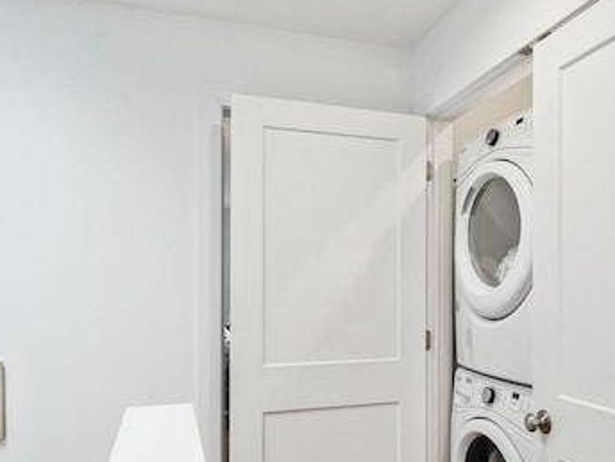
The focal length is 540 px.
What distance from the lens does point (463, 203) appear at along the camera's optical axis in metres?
2.17

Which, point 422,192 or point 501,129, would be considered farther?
point 422,192

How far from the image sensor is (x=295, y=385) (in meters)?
2.13

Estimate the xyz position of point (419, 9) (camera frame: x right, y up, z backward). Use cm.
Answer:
(46, 88, -219)

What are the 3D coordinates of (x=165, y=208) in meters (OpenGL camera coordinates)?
(-0.55, 0.08, -2.34)

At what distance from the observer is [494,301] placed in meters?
1.85

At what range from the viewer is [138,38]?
93.1 inches

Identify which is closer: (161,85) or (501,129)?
(501,129)

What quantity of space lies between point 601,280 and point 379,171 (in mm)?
1173

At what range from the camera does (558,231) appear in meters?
1.41

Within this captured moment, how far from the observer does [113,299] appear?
2268mm

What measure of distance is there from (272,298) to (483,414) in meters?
0.92

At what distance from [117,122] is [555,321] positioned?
5.95 feet

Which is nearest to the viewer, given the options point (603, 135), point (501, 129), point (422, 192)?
point (603, 135)

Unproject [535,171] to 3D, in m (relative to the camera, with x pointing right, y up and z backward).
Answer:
(0.67, 0.18, -1.52)

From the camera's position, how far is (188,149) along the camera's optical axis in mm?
2373

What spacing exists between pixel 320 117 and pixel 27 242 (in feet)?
3.90

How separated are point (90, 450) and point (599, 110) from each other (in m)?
2.13

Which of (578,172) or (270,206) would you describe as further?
(270,206)

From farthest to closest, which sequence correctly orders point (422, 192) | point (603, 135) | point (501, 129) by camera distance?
point (422, 192) → point (501, 129) → point (603, 135)

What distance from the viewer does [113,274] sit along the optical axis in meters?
2.28

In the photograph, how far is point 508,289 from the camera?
1754mm

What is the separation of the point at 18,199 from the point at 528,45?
1887 millimetres
